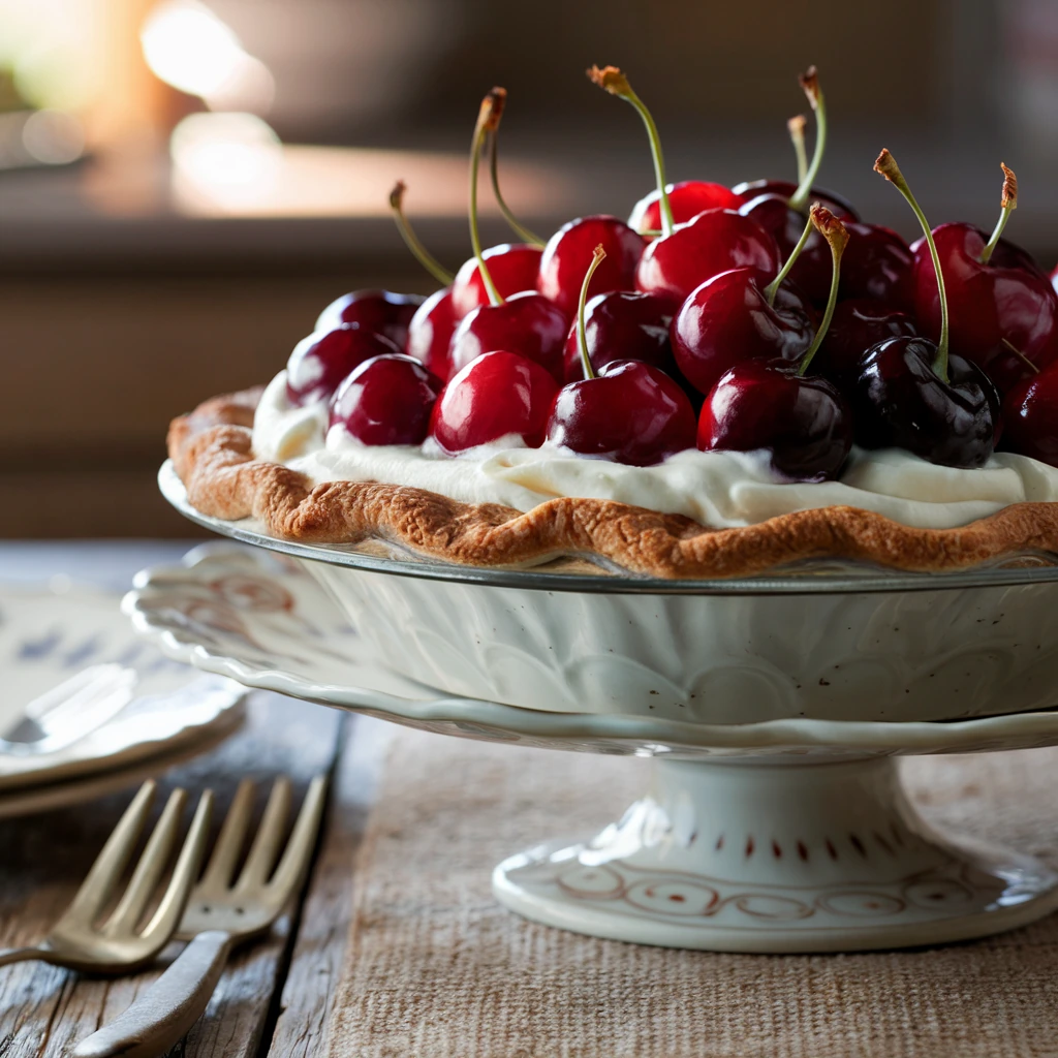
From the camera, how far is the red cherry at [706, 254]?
0.46 m
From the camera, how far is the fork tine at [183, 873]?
0.47 m
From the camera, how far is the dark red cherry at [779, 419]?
0.42 m
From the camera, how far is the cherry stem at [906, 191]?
0.44 m
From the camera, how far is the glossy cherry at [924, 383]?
0.43 m
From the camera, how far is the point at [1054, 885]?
0.47 m
